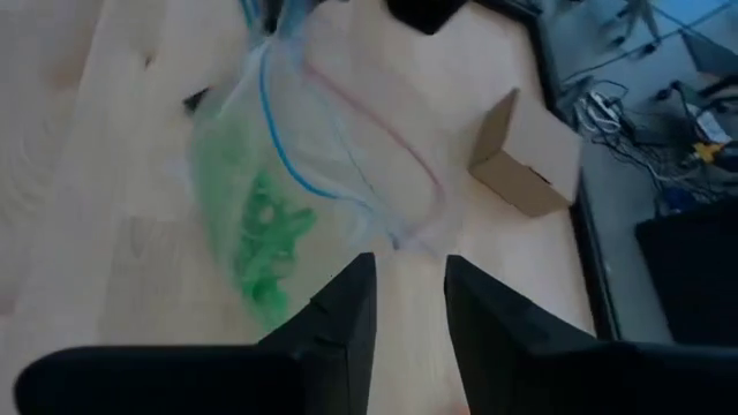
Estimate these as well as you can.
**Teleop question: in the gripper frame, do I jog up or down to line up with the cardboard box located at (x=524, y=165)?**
Down

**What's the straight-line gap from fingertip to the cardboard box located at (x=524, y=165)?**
About 0.313 m

